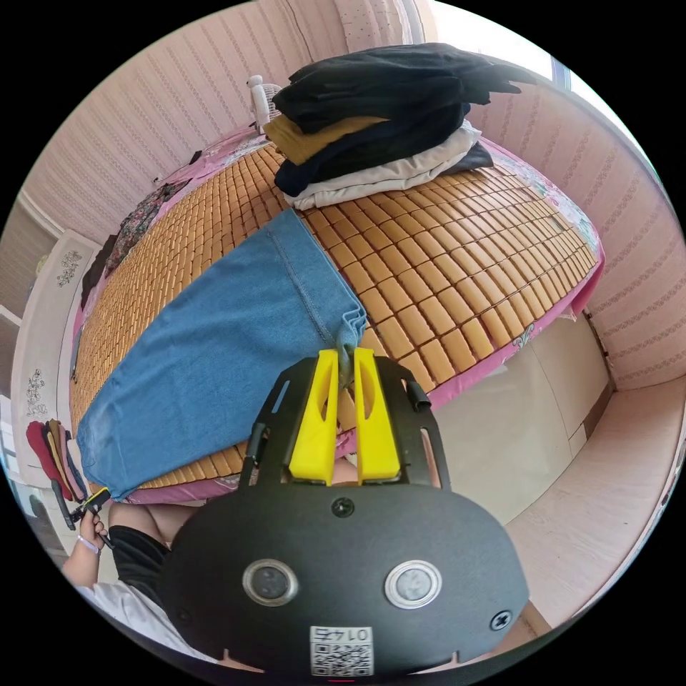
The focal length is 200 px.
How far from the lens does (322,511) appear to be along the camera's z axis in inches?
1.66

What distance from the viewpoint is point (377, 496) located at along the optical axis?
45 mm

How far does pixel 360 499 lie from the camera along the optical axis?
0.04 meters

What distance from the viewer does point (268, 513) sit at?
0.04 metres

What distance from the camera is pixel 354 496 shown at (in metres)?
0.04

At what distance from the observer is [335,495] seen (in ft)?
0.15

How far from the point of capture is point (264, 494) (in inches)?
1.78

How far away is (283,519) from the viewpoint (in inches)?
1.56

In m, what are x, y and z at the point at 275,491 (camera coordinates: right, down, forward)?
(-0.020, 0.040, 0.046)

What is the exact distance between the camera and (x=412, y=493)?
45 millimetres
